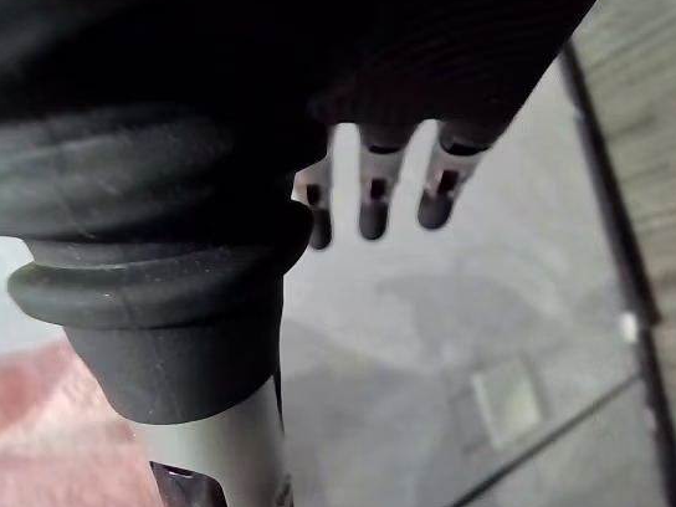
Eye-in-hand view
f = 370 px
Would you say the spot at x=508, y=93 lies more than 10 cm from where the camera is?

No

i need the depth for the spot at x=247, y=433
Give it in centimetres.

7 cm

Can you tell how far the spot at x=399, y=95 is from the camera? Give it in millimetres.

77 mm

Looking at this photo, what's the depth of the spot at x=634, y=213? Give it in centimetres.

57 cm

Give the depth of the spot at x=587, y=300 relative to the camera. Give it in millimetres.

522 mm

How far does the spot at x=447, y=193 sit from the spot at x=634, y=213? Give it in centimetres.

58 cm

